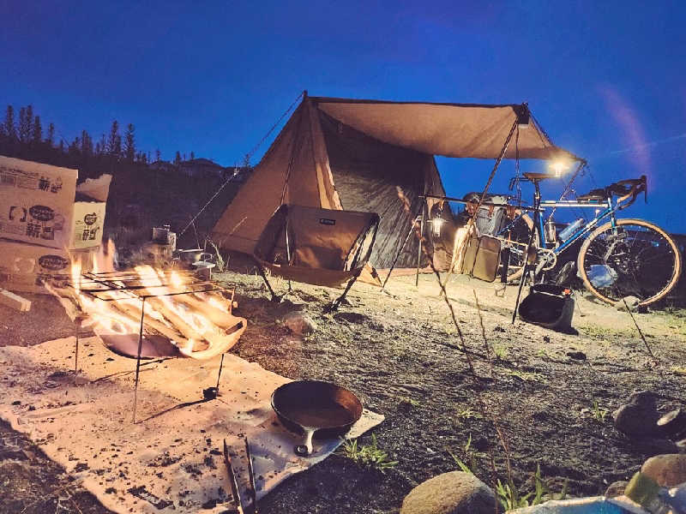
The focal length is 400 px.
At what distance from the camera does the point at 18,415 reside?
1.88m

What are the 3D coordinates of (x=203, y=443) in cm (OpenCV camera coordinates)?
(-64, 86, 185)

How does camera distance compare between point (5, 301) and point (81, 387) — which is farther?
point (5, 301)

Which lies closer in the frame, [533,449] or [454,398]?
[533,449]

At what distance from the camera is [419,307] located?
4.83 meters

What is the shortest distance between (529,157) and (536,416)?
5223mm

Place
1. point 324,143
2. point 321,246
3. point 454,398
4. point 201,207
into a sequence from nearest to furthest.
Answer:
1. point 454,398
2. point 321,246
3. point 324,143
4. point 201,207

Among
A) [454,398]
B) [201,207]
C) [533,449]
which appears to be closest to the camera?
[533,449]

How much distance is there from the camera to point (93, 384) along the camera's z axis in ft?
7.42

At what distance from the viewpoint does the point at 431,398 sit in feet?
8.17

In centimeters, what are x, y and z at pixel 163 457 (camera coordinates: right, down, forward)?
(-76, 85, 171)

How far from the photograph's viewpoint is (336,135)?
20.5 feet

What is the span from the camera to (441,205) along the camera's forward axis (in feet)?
16.9

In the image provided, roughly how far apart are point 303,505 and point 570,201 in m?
5.43

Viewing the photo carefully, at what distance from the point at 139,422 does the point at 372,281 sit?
385cm

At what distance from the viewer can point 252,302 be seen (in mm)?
4145

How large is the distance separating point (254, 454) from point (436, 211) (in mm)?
6674

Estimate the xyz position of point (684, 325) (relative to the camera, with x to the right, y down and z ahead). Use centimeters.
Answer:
(412, 82, 486)

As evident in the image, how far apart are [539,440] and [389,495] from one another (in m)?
0.96

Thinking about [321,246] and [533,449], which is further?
[321,246]

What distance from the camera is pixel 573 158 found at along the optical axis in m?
5.79

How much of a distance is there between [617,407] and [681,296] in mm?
5345

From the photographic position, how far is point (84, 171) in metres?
14.1
